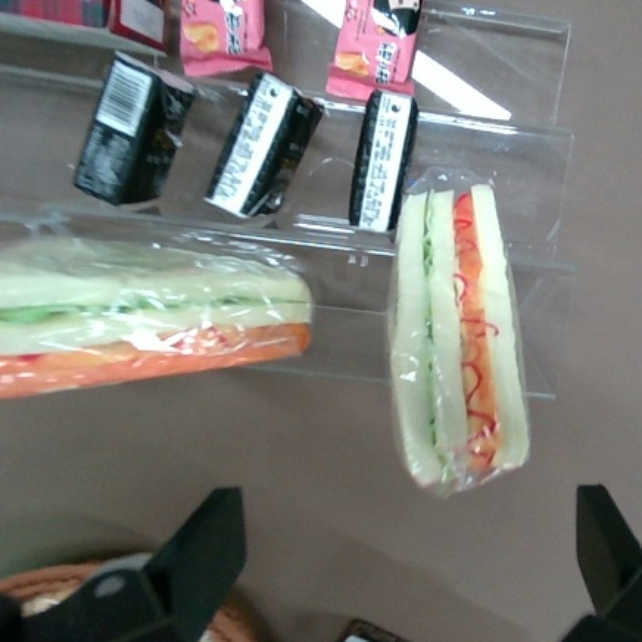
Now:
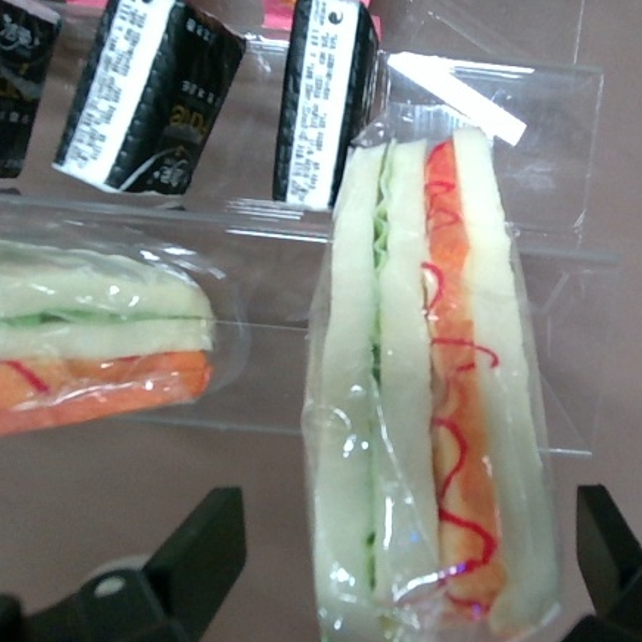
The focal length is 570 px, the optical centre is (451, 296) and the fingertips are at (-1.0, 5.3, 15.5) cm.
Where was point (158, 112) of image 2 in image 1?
[275, 165]
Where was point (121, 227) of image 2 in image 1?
[244, 240]
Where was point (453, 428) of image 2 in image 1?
[474, 367]
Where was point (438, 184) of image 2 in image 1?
[461, 222]
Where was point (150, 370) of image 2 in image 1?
[279, 334]
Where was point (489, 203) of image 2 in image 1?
[494, 237]
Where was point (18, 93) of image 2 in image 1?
[172, 145]
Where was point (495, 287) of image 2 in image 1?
[497, 289]
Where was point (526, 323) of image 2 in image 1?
[514, 310]
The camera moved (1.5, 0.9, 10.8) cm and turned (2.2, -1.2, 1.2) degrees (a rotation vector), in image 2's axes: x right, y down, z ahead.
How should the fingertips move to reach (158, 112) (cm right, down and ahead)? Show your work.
Match in image 1: (275, 165)
Lens distortion: small
Corrected for the turn = (275, 165) rotated by (-2.2, 1.2, -1.2) degrees = (287, 192)
Disparity in x = 287 − 158 = 129 px
Pixels from centre = 287 − 451 = -164 px
Depth = (focal length × move right − pixels from centre × move ahead) ÷ disparity = (570 × 1.5 − (-164) × 10.8) ÷ 129 = (855 − (-1771.2)) ÷ 129 = 2626.2 ÷ 129 = 20.4 cm
Right of the camera ≈ -10.7 cm
Down from the camera ≈ -6.6 cm
Offset = (right, down, depth) − fingertips = (-10.7, -6.6, 20.4) − (-1.0, 5.3, 15.5) = (-9.7, -11.9, 4.9) cm
Between the fingers? no
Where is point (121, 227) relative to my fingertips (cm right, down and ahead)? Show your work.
Match in image 1: (244, 240)
Lens distortion: small
Corrected for the turn = (244, 240) rotated by (-2.2, 1.2, -1.2) degrees = (257, 267)
Disparity in x = 257 − 121 = 136 px
Pixels from centre = 257 − 451 = -194 px
Depth = (focal length × move right − pixels from centre × move ahead) ÷ disparity = (570 × 1.5 − (-194) × 10.8) ÷ 136 = (855 − (-2095.2)) ÷ 136 = 2950.2 ÷ 136 = 21.7 cm
Right of the camera ≈ -12.7 cm
Down from the camera ≈ -2.7 cm
Offset = (right, down, depth) − fingertips = (-12.7, -2.7, 21.7) − (-1.0, 5.3, 15.5) = (-11.7, -8.0, 6.2) cm
Between the fingers? no
